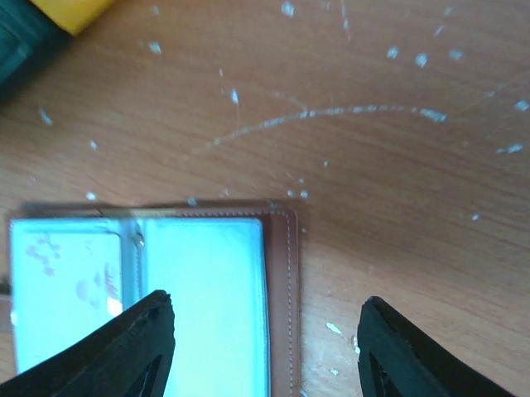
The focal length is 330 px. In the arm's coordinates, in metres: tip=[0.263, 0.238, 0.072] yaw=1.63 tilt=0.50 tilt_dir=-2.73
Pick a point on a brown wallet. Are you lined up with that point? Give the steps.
Brown wallet: pixel (278, 221)
Where the gripper would land: (293, 263)
Gap right in the picture: about -0.007 m
Gap up in the picture: about 0.020 m
Picture right, in the arm's axes = (cos(yaw), sin(yaw)) = (cos(1.63), sin(1.63)) = (-0.059, 0.998)
Picture up, in the arm's axes = (-sin(yaw), cos(yaw)) = (-0.998, -0.059)
Move = gap right * picture right + gap up * picture up = -0.007 * (-0.059, 0.998) + 0.020 * (-0.998, -0.059) = (-0.020, -0.008) m
Goal = tip + move = (0.263, 0.238) + (-0.020, -0.008) = (0.243, 0.230) m
Distance to move = sqrt((-0.020)^2 + (-0.008)^2) = 0.022 m
Lined up (within 0.02 m)? 0.022 >= 0.02, so no
